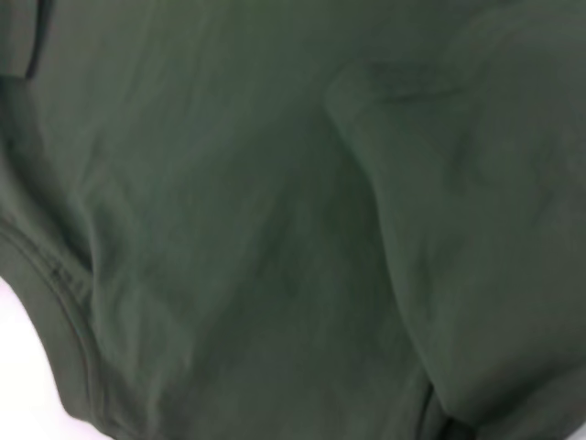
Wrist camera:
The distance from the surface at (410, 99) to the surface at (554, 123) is 2.2 in.
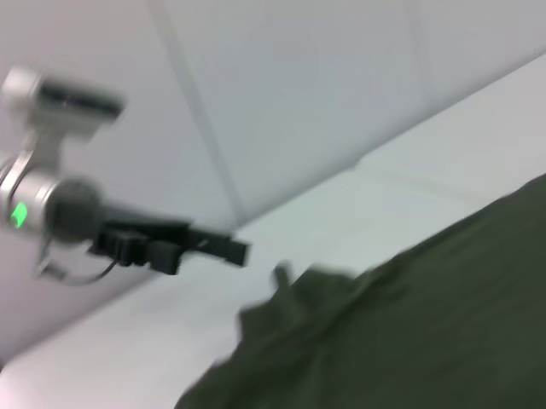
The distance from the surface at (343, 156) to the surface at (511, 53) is 13.8 in.
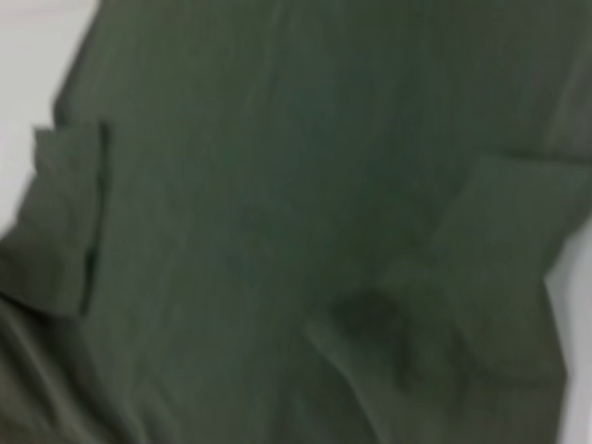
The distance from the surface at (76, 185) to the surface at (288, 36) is 9.2 in.
